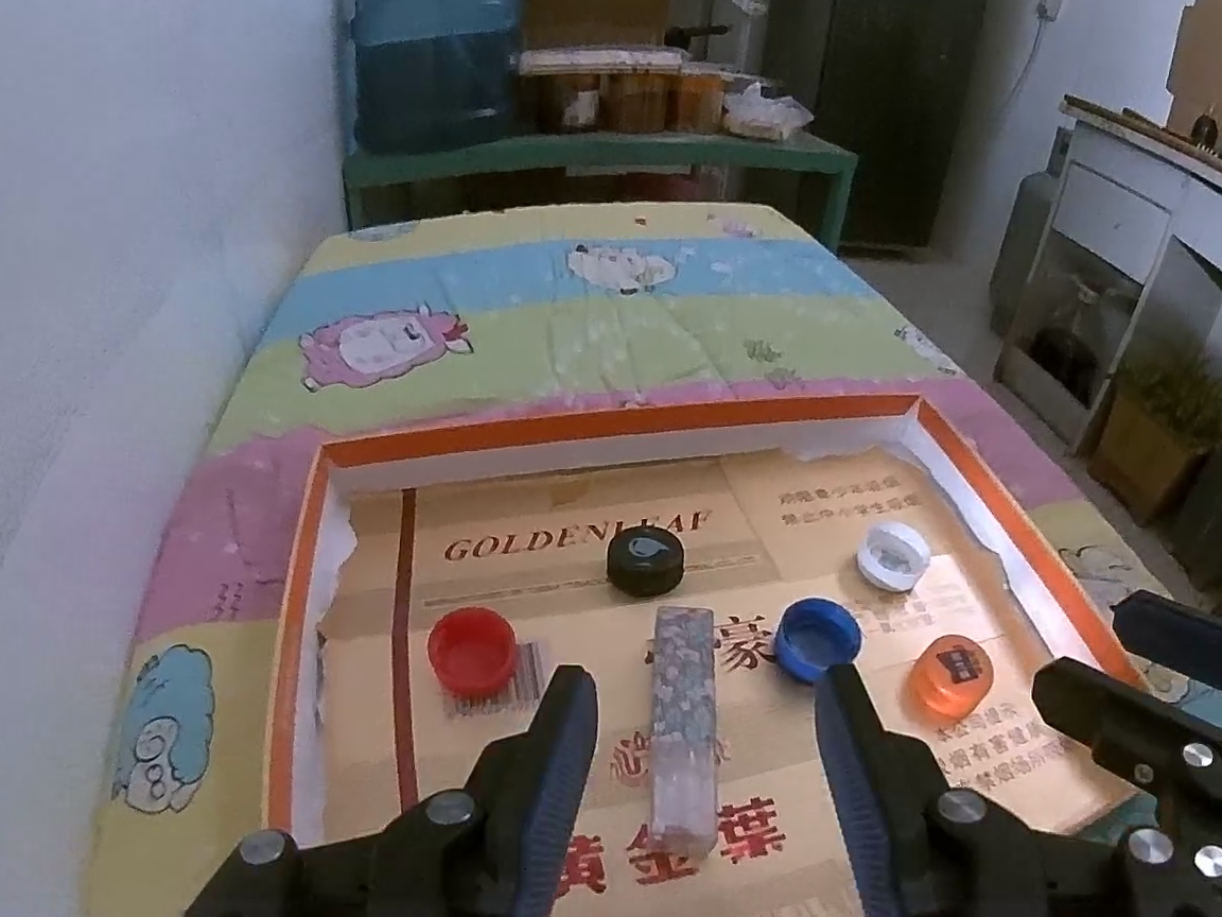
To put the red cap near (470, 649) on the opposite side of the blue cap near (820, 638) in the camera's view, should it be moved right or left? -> Right.
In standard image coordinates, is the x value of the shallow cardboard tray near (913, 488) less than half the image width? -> No.
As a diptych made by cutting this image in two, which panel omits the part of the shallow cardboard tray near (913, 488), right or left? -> Left.
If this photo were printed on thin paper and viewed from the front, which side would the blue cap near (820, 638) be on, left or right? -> Right.
